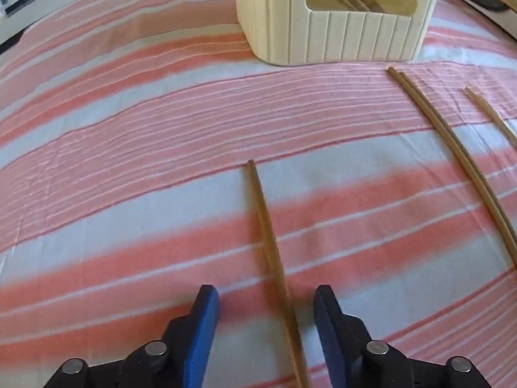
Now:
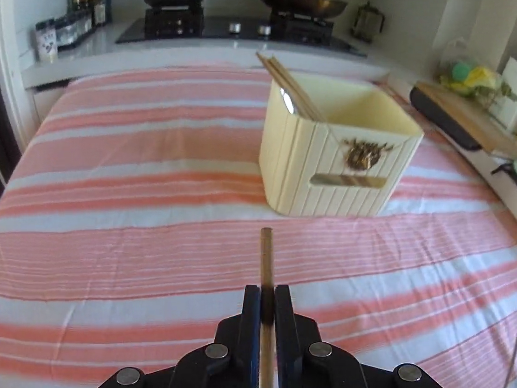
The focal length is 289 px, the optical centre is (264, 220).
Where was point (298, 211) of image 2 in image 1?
[301, 56]
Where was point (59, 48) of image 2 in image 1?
[7, 9]
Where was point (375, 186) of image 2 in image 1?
[403, 13]
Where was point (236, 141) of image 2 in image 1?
[206, 9]
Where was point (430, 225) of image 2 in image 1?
[481, 76]
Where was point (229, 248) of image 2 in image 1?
[203, 116]
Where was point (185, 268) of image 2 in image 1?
[136, 160]
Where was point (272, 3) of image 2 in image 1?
out of view
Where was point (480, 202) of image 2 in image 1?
out of view
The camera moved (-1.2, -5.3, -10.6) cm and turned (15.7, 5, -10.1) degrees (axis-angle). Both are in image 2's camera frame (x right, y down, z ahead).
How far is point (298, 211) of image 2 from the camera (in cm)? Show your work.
Same point in image 1: (301, 56)
Lens distortion: too large to triangulate
Depth by eye ≈ 32.5 cm
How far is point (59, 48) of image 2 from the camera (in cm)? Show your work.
Same point in image 1: (7, 9)
Lens distortion: too large to triangulate
Depth by eye ≈ 53.1 cm
